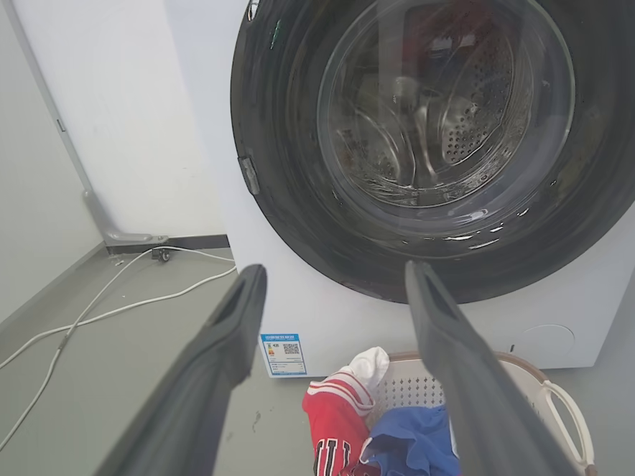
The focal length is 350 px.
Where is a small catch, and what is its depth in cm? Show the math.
Pixel: (249, 174)
Edge pixels: (243, 156), (256, 195)
Size in pixels = sqrt((256 - 243)^2 + (195 - 156)^2) = 41 px
Actual size: about 4.8 cm
Depth = focal length * actual size / size in pixels = 350 * 4.8 / 41 = 41.0 cm
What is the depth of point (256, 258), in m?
0.539
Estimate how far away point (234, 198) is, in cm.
48.6
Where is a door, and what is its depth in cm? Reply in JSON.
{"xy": [455, 143], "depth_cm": 48.9}
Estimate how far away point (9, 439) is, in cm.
65.3
